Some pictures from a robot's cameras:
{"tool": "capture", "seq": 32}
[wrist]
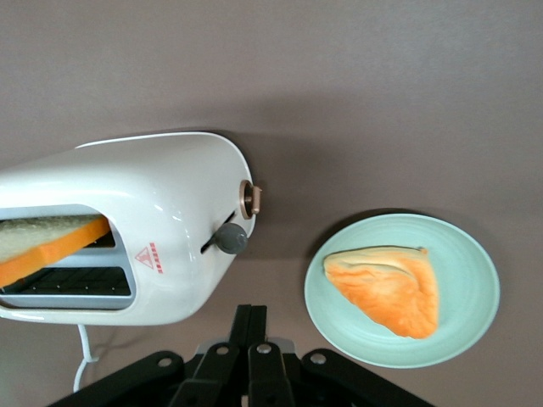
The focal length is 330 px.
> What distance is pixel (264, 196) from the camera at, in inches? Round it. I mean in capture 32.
14 in
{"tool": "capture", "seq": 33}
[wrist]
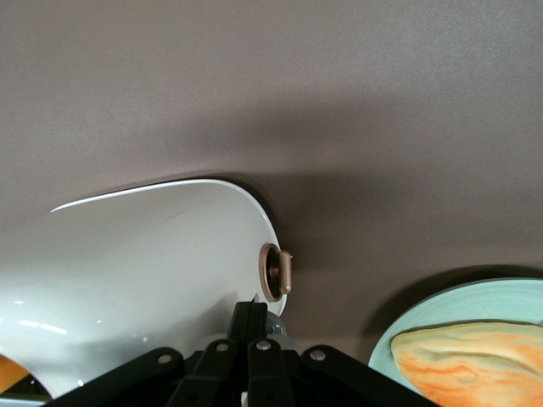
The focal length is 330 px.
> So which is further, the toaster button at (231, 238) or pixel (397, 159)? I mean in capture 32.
pixel (397, 159)
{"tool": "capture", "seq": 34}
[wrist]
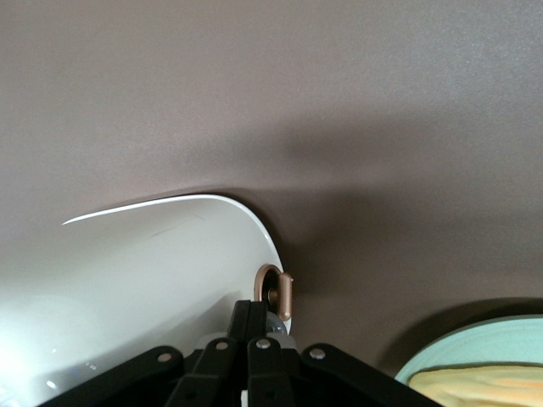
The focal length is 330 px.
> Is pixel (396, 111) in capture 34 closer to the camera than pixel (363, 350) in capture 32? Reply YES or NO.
YES
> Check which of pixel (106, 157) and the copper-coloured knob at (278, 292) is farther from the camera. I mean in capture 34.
pixel (106, 157)
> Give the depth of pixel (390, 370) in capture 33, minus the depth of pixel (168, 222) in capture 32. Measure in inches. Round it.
2 in
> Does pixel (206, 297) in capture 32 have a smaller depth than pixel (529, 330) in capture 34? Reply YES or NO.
NO
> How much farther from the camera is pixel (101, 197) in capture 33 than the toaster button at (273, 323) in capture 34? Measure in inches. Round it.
5 in
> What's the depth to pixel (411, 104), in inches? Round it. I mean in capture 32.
12 in
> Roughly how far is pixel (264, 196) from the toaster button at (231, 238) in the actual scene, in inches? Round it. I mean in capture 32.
5 in
